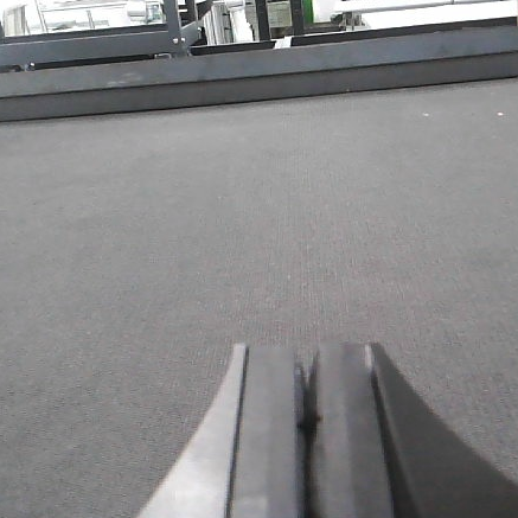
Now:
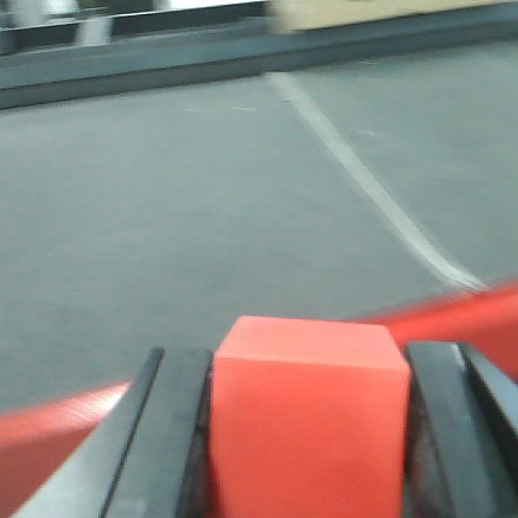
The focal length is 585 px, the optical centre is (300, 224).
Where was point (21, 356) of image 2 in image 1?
[87, 422]
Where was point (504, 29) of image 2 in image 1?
out of view
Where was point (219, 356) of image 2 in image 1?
moved
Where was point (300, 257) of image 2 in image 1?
out of view
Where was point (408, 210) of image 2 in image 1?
out of view
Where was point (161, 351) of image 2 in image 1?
on the gripper
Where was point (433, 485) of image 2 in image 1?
on the gripper
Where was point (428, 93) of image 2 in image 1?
out of view
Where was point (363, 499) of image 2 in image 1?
out of view
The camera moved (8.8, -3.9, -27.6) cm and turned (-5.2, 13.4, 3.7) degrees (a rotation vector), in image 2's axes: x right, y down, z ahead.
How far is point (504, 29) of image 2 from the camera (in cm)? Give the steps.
Same point in image 1: out of view, so can't triangulate
Depth ~ 142.2 cm
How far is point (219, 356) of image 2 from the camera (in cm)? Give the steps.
Same point in image 1: it moved, so can't triangulate
Depth ~ 9.5 cm
